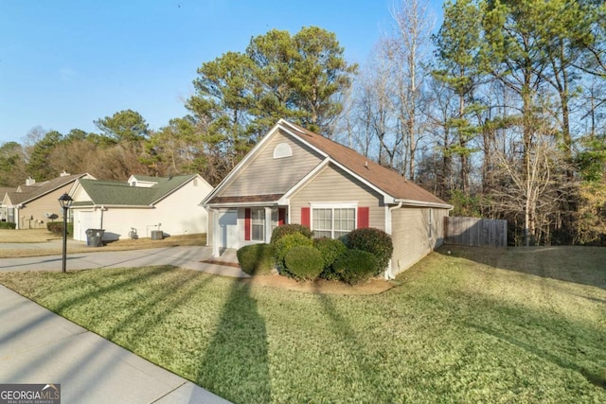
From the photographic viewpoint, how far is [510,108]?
762 inches

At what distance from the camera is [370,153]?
2923 centimetres

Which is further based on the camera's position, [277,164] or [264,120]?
[264,120]

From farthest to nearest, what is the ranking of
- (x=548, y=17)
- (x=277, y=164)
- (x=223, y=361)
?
(x=548, y=17)
(x=277, y=164)
(x=223, y=361)

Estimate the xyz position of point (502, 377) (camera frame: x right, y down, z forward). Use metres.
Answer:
(2.52, 2.23, 3.60)

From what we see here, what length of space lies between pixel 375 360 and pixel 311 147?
895 centimetres

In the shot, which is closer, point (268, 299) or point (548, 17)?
point (268, 299)

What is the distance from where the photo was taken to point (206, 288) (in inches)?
306

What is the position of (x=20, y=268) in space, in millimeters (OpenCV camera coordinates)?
(-10040, 2355, 10125)

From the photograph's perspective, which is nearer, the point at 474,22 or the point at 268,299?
the point at 268,299

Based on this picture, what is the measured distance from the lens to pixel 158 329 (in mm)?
4883

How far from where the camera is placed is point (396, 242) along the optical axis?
31.3 feet

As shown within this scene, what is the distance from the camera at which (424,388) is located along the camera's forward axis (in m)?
3.38

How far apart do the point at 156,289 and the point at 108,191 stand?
17254 millimetres

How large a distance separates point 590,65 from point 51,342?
2626 cm

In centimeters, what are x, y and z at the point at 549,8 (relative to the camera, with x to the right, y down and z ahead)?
(1370, -1078, 1584)

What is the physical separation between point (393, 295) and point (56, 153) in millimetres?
54818

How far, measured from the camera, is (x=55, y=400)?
3115 mm

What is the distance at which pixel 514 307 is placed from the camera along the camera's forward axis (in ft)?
20.8

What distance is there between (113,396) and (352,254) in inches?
234

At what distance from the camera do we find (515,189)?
17.3 metres

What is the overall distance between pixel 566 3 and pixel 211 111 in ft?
84.8

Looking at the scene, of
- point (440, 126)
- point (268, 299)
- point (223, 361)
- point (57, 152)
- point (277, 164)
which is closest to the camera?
point (223, 361)
